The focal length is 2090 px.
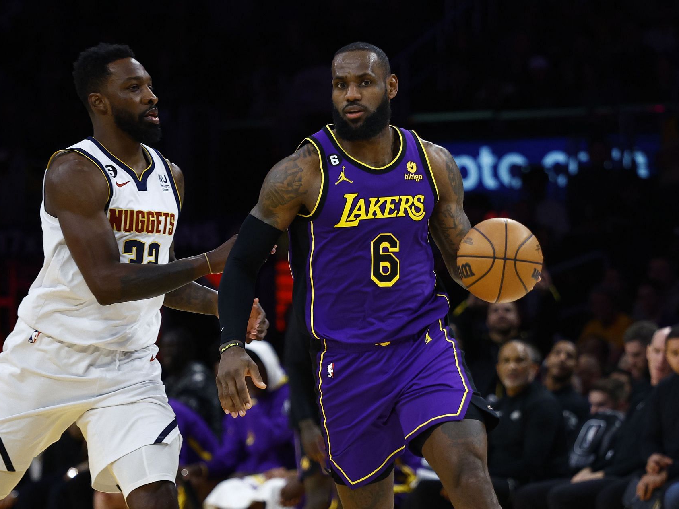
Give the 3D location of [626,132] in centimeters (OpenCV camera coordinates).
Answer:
(296, -126, 2155)

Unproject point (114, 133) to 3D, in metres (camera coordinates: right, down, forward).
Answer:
(-0.99, -0.53, 9.20)

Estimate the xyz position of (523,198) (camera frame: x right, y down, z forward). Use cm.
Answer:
(187, -57, 2119)

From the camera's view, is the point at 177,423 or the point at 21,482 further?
the point at 21,482

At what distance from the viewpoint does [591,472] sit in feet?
50.8

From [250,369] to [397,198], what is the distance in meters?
1.07

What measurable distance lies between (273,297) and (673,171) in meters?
4.24

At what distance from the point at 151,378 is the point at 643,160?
1389 cm

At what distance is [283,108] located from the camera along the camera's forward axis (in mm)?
25152

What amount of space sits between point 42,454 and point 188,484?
2.99m

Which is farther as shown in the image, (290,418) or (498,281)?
(290,418)

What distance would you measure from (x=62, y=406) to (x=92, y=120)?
4.86 ft

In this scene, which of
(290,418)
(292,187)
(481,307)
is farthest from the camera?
(481,307)

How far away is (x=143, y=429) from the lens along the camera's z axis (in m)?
8.43

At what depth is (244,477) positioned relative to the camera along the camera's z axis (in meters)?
16.9

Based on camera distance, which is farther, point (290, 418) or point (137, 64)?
point (290, 418)

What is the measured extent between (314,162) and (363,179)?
0.22m

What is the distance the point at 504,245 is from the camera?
8.65m

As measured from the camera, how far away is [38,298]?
28.8ft

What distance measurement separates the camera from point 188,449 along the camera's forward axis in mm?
17632

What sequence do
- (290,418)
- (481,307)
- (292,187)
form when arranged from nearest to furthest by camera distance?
(292,187) → (290,418) → (481,307)

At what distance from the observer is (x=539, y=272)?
28.7ft

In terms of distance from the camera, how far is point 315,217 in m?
8.54
